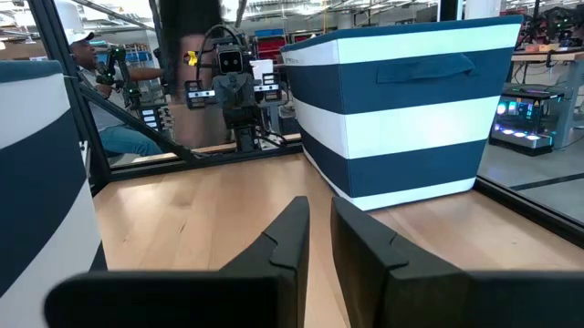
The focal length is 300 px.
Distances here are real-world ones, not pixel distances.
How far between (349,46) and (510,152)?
135.82 inches

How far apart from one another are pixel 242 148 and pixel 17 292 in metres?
0.606

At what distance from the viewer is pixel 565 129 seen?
9.501 feet

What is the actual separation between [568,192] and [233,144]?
2.612 meters

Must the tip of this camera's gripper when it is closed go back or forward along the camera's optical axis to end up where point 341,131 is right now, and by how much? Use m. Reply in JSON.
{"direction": "forward", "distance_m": 0.297}

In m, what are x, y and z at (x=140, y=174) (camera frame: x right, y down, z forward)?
(-0.381, 0.025, 0.745)

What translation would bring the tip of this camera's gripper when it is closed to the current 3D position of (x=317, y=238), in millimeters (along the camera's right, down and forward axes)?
(25, 83, 298)

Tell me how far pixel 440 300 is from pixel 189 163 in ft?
2.539

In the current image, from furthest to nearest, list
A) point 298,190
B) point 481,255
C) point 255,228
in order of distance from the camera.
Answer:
1. point 298,190
2. point 255,228
3. point 481,255

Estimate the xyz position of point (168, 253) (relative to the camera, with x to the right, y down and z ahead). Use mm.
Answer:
(-174, 127, 418)

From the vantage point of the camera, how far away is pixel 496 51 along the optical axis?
0.394m

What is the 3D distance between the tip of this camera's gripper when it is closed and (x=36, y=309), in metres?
0.201

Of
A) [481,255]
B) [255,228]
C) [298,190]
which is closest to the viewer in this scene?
[481,255]

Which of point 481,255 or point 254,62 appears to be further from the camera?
point 254,62

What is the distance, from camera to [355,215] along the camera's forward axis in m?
0.088

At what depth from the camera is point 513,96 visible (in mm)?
3080

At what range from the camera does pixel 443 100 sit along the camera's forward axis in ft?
1.333

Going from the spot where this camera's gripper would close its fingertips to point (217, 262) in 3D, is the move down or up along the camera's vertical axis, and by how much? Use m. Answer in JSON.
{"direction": "down", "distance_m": 0.111}

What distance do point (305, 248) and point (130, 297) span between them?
0.176 feet

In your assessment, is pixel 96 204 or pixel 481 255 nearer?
pixel 481 255

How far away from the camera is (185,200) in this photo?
582 mm

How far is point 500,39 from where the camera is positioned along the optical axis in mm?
388

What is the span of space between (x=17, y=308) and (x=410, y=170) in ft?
1.453

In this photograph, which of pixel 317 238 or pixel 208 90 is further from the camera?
pixel 208 90

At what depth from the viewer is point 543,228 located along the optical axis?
388mm

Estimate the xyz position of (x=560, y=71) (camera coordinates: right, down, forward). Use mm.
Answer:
(2912, -1004, 3168)

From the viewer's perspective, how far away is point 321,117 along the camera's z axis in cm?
47.4
